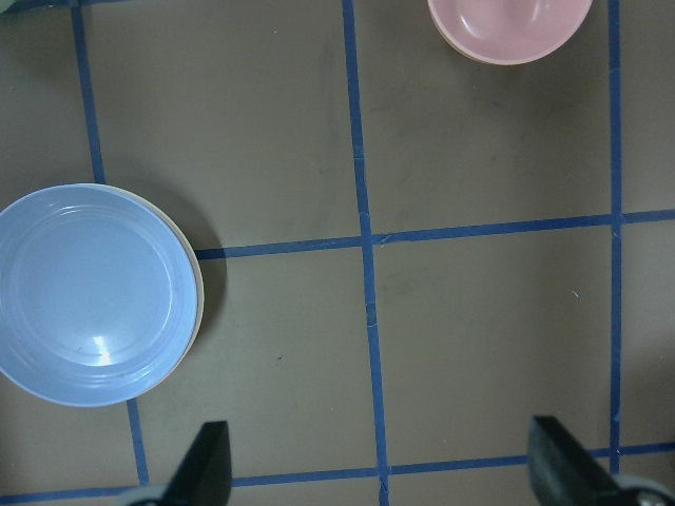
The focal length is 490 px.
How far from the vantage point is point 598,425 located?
0.49 m

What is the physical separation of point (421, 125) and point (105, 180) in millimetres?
300

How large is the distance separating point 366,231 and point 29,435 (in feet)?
1.32

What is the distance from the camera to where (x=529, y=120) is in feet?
1.48

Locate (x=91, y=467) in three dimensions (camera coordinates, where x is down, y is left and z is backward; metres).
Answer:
(0.222, 0.257, -0.505)

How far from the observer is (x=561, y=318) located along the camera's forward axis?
1.572 ft

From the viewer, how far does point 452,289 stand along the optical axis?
475 mm

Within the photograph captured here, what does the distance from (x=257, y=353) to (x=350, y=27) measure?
12.54 inches

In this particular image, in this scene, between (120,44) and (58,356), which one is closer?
(120,44)

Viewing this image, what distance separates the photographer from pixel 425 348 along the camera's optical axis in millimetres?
483

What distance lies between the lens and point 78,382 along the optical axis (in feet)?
1.54

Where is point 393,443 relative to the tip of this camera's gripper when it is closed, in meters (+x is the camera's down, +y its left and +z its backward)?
(0.134, -0.043, -0.335)

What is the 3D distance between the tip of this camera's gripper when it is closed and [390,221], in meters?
0.32

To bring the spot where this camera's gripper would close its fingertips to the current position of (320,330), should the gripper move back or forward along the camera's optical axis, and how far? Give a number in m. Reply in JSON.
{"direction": "forward", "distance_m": 0.321}

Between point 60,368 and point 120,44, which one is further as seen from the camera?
point 60,368

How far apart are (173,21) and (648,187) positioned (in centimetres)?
46.4

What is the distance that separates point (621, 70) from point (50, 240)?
55.1 centimetres

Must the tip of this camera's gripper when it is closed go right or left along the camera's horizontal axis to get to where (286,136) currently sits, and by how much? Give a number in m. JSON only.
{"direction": "left", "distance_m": 0.061}

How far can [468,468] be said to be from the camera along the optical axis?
49.8 centimetres

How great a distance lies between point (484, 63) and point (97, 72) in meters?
0.35

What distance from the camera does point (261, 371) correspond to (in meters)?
0.49

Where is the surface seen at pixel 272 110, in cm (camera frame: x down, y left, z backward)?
(-13.2, 6.2, -45.1)

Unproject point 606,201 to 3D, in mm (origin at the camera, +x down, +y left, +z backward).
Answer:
(-48, -252, -463)

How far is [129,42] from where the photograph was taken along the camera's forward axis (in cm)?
44.3
